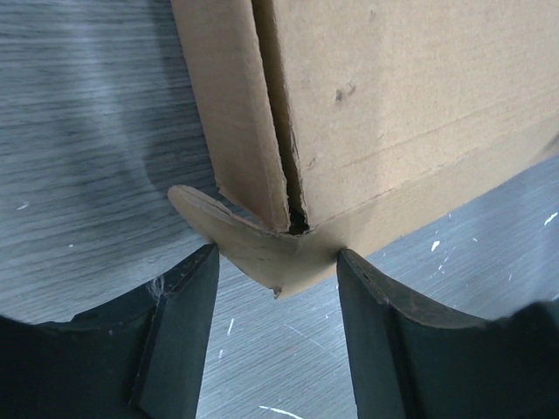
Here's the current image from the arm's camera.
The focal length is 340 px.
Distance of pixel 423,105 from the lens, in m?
0.126 metres.
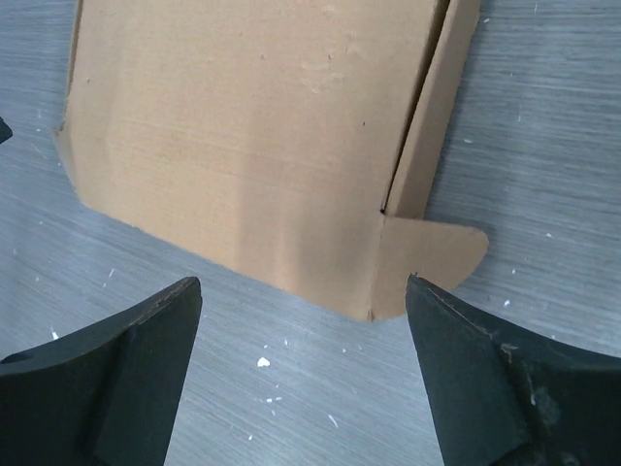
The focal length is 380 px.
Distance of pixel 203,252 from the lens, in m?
0.228 metres.
